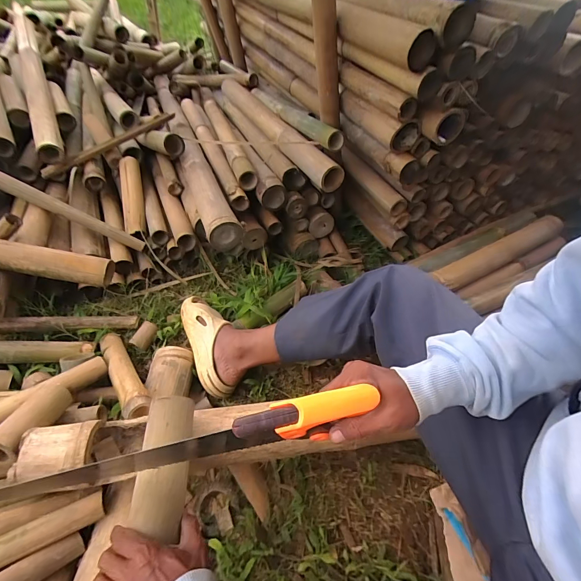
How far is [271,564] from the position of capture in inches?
20.60

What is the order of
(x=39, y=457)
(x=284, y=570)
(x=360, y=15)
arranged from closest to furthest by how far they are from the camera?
(x=39, y=457) < (x=284, y=570) < (x=360, y=15)

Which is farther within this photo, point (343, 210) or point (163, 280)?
point (343, 210)

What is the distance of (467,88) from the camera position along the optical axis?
0.672 m

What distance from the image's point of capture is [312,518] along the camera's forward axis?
1.880 ft

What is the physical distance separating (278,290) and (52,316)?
1.750ft

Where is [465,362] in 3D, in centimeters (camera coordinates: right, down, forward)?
(18.0, 7.3, 33.7)

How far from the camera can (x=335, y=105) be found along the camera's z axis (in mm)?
885

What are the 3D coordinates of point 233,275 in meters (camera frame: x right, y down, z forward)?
(-0.172, -0.045, 0.983)

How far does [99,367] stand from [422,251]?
94.2 cm

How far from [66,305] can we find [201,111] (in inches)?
36.98

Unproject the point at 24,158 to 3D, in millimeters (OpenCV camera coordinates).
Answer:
(-779, -386, 957)

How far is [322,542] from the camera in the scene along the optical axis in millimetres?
544

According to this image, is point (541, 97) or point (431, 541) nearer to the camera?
point (431, 541)

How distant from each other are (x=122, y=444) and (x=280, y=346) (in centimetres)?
31.7

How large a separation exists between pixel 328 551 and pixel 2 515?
0.480 m

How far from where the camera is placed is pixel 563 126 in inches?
37.55

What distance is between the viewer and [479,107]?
0.750m

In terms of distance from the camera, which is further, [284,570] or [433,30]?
[433,30]

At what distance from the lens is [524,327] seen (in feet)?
1.127

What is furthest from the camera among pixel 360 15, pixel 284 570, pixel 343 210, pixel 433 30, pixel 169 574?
pixel 343 210

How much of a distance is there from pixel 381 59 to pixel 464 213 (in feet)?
1.794

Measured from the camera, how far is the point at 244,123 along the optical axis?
120.9 cm
